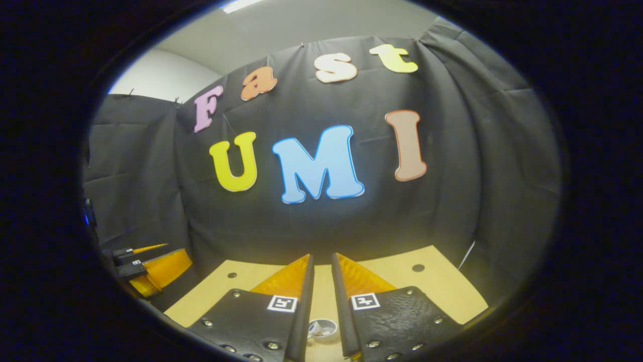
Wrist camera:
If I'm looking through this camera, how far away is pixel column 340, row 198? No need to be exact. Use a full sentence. The range from the camera to pixel column 340, row 198 is 64 centimetres.
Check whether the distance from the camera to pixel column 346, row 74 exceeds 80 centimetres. no
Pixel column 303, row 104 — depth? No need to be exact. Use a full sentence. Pixel column 303, row 104 is at a depth of 61 centimetres.
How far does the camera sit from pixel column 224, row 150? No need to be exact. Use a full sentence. Relative to the camera, pixel column 224, row 150 sits at a depth of 70 centimetres.
